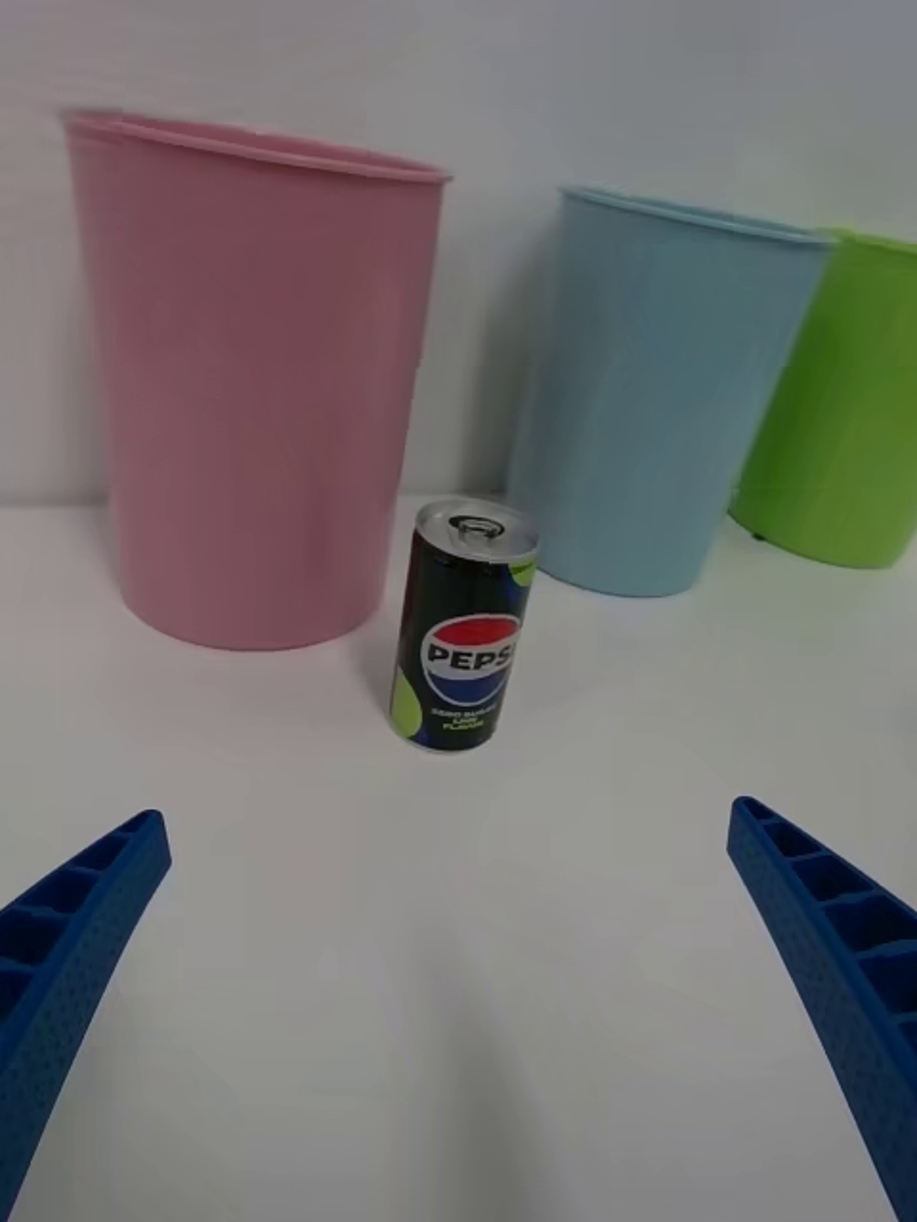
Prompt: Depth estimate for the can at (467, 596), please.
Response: 29.6 cm

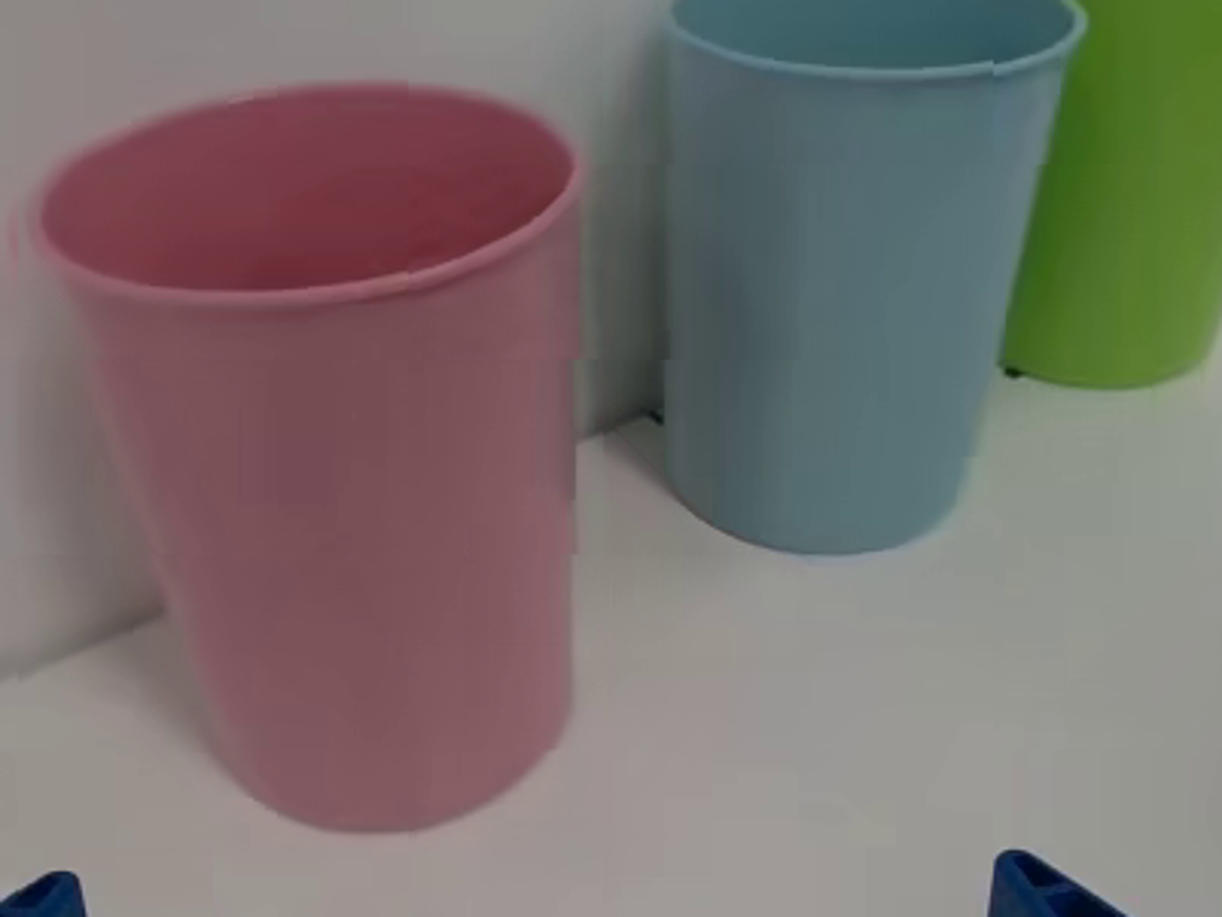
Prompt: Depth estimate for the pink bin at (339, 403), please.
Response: 32.1 cm

